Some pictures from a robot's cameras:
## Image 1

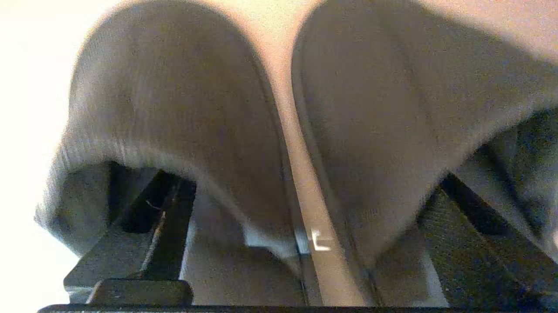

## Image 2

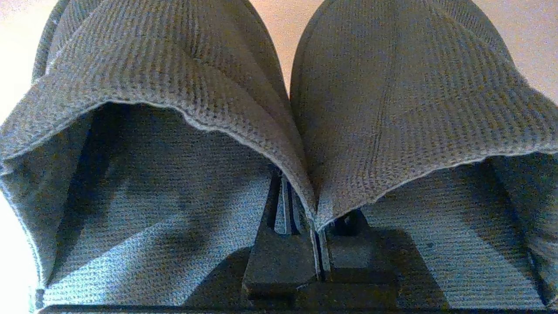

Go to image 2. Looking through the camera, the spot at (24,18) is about 0.275 m away.
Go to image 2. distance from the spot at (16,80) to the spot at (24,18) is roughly 0.066 m
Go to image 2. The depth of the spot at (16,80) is 0.262 m.
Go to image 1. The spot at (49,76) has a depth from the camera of 0.169 m.
